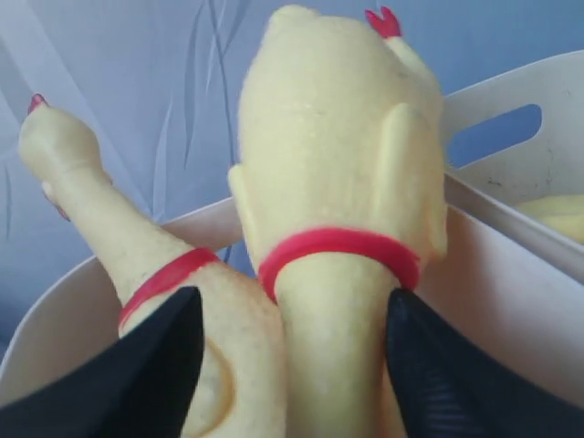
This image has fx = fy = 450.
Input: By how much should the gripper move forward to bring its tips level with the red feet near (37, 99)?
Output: 14.6cm
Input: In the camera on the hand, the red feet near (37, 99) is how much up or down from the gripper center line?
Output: Up 3.6cm
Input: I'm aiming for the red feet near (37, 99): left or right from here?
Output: Left
